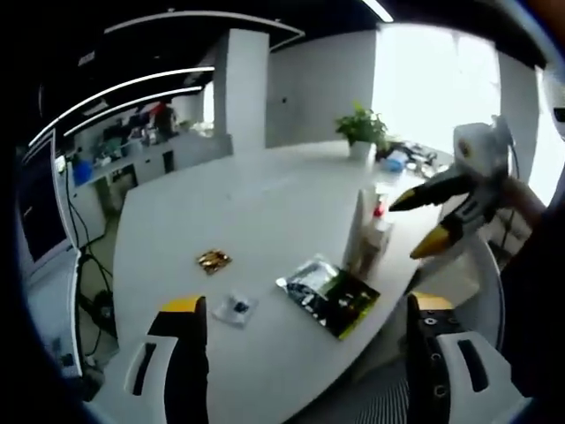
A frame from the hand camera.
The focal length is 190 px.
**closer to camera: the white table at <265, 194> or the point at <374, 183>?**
The white table at <265, 194>

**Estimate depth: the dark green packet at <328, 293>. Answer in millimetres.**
306 millimetres

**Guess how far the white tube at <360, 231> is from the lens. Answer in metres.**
0.286 metres

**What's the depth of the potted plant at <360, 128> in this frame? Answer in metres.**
0.999 metres

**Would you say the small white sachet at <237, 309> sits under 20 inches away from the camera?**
Yes

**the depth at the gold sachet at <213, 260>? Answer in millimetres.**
366 millimetres

